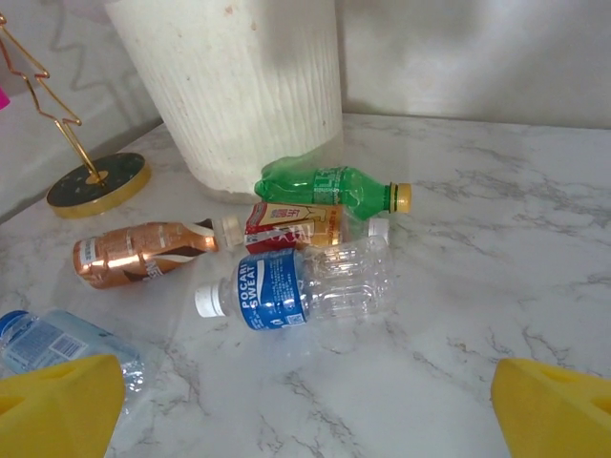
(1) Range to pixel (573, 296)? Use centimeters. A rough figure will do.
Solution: ~29 centimeters.
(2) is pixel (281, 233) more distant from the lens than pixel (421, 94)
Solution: Nope.
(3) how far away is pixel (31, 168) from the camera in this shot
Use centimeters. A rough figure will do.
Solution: ~65 centimeters.
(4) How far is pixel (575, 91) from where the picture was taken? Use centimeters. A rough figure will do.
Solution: ~46 centimeters.
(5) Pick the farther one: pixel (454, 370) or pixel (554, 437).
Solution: Pixel (454, 370).
